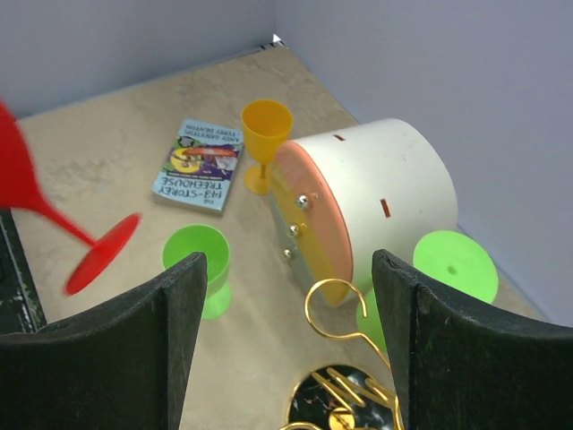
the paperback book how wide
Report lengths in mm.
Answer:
134 millimetres
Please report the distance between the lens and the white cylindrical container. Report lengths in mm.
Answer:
397 millimetres
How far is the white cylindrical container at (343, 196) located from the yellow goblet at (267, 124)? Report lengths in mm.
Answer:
280 millimetres
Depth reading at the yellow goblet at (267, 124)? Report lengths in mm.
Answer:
616 millimetres
